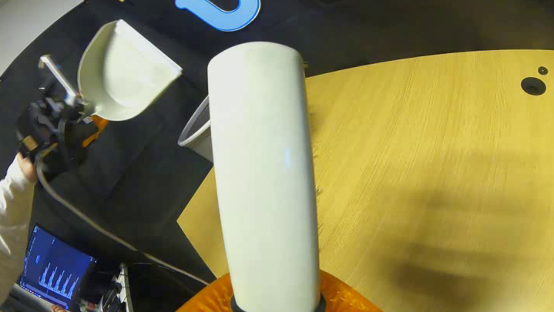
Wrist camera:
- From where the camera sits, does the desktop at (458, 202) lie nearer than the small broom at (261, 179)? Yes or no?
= no
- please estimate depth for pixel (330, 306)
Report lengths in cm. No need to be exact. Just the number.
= 9
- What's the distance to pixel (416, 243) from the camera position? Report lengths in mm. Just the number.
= 306
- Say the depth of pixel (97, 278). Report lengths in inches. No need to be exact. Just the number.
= 40
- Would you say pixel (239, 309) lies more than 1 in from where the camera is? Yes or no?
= yes
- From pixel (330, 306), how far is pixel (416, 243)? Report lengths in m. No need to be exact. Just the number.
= 0.30
